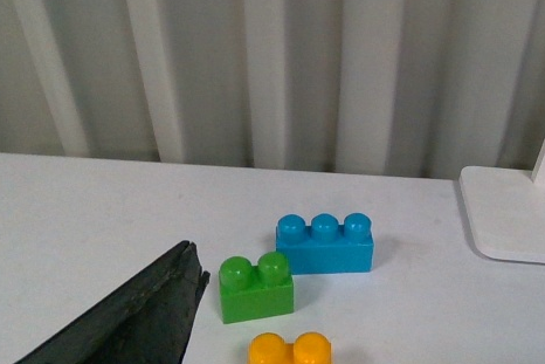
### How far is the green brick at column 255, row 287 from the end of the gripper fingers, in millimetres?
About 329 mm

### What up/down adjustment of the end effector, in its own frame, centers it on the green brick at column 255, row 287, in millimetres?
224 mm down

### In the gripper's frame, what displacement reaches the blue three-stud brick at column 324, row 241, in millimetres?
29 mm to the left, 224 mm down, 288 mm forward

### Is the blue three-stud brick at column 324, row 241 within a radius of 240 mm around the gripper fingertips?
Nope

